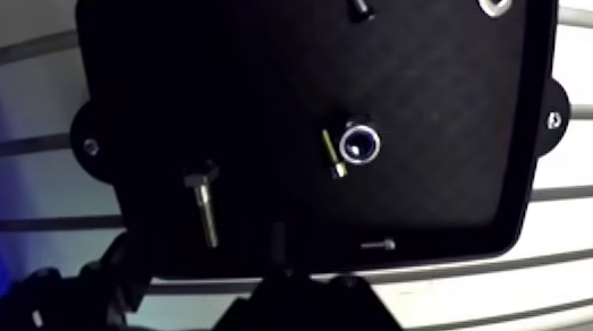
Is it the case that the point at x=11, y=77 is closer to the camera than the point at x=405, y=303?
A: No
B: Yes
B
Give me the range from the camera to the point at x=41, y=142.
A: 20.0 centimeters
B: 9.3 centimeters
A
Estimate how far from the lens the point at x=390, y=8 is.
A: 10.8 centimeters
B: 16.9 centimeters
B
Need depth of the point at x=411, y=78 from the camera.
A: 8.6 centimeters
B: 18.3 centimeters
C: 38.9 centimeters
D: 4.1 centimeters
B
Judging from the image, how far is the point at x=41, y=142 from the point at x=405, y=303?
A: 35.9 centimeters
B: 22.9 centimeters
B
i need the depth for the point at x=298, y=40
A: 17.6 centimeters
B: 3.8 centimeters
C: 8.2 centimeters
A
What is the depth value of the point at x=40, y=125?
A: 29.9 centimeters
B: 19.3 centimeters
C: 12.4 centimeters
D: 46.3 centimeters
B
